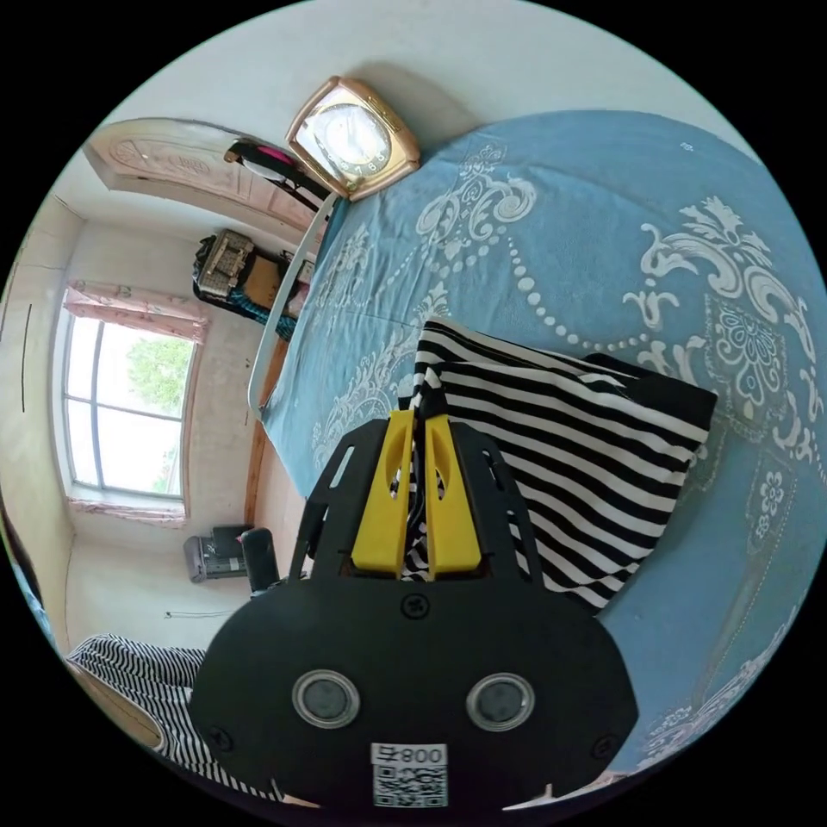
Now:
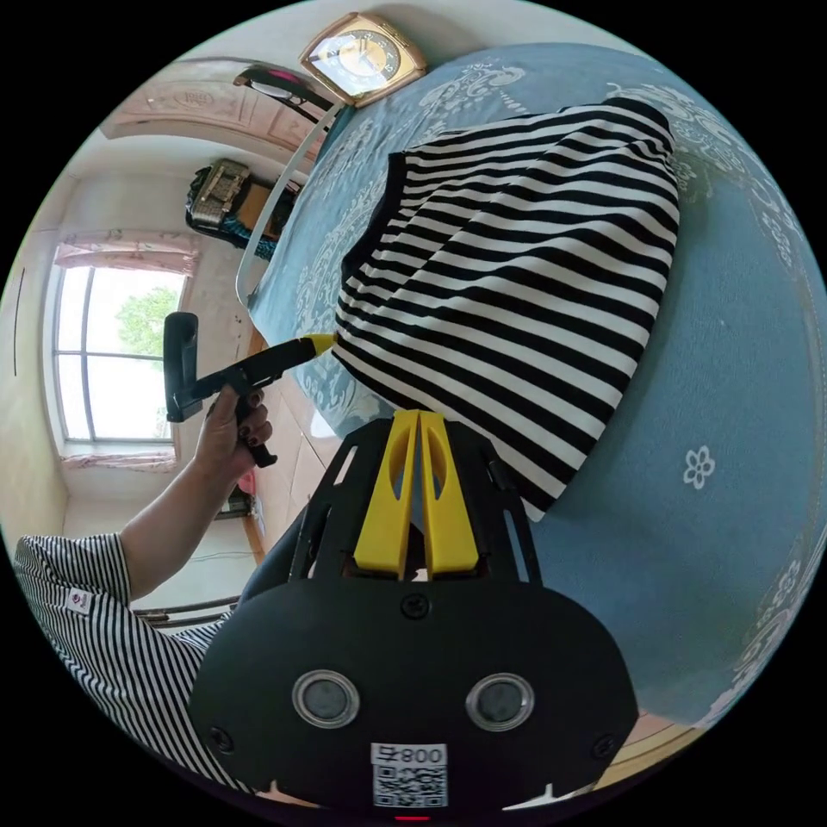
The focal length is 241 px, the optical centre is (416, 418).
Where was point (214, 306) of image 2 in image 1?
[224, 373]
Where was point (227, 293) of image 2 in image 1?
[236, 361]
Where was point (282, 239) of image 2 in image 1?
[289, 358]
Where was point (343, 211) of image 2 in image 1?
[349, 378]
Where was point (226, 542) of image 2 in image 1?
[236, 600]
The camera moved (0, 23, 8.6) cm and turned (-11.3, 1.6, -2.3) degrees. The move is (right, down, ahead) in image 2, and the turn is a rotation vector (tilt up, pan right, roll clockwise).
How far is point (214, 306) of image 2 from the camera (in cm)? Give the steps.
In image 1: (224, 373)
Lens distortion: too large to triangulate
Depth ≈ 206.3 cm
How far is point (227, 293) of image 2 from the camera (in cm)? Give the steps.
In image 1: (236, 361)
Lens distortion: too large to triangulate
Depth ≈ 209.6 cm
